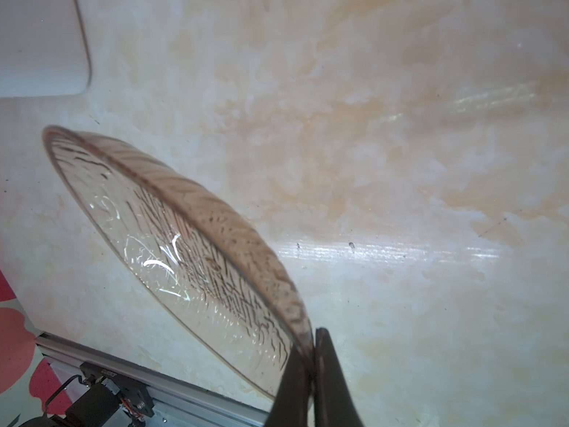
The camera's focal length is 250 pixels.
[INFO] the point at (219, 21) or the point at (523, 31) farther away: the point at (219, 21)
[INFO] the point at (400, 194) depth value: 15 cm
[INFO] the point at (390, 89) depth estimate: 13 cm
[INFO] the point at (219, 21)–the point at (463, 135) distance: 17 cm
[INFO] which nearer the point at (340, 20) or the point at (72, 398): the point at (340, 20)
